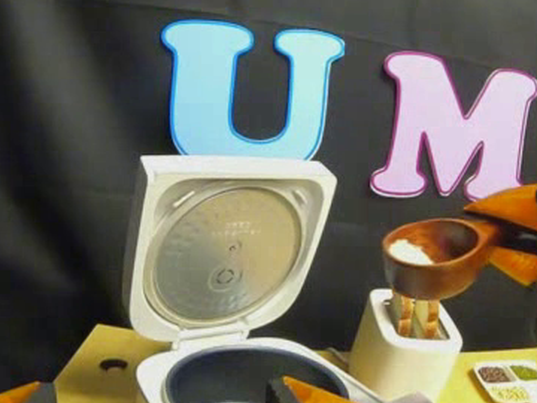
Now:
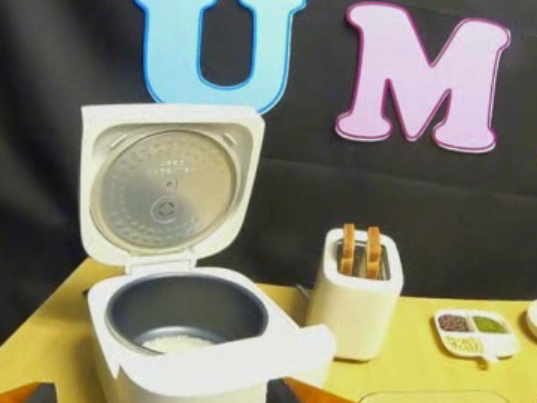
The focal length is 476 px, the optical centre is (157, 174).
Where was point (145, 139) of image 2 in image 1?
[213, 197]
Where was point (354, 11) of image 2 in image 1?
[392, 60]
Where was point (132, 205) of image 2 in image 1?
[189, 272]
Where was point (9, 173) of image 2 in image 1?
[10, 230]
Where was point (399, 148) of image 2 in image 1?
[431, 204]
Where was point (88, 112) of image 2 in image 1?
[150, 164]
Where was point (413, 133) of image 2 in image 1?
[446, 188]
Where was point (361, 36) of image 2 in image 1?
[398, 87]
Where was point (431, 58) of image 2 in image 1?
[465, 111]
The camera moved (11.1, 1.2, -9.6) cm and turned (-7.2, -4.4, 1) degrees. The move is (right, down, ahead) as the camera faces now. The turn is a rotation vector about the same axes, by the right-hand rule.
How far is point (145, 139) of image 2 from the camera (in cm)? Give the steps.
Match in image 1: (213, 197)
Lens distortion: small
With the camera's turn undone = (213, 197) rotated by (7.2, 4.4, -1) degrees = (251, 136)
Disparity in x = 251 - 145 = 106 px
Pixels from centre = 251 - 157 = 94 px
Depth = (focal length × move right - pixels from centre × move ahead) / disparity = (476 × 11.1 - 94 × (-9.6)) / 106 = (5283.6 - (-902.4)) / 106 = 6186 / 106 = 58.4 cm
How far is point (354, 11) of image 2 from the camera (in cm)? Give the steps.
Match in image 1: (392, 60)
Lens distortion: too large to triangulate
Depth ≈ 81.5 cm
